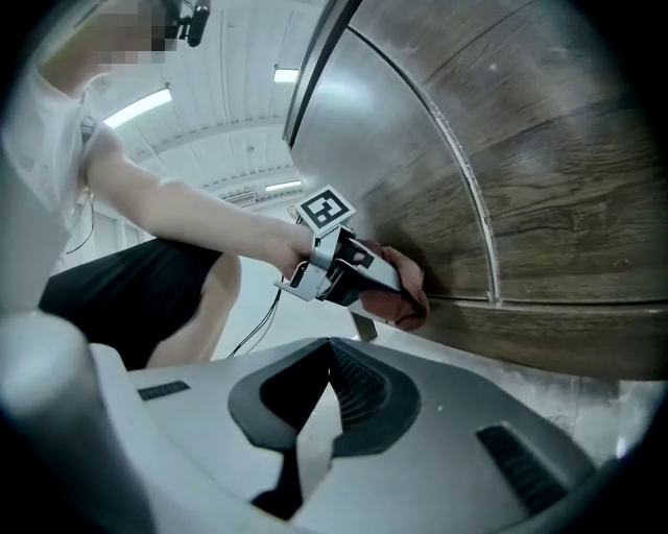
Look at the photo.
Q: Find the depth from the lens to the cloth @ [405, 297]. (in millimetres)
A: 198 millimetres.
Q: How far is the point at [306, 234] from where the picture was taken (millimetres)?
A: That's 207 millimetres.
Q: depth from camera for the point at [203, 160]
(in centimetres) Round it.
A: Looks like 222 centimetres.
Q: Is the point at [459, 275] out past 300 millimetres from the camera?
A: no
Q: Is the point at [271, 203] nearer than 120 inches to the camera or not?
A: no
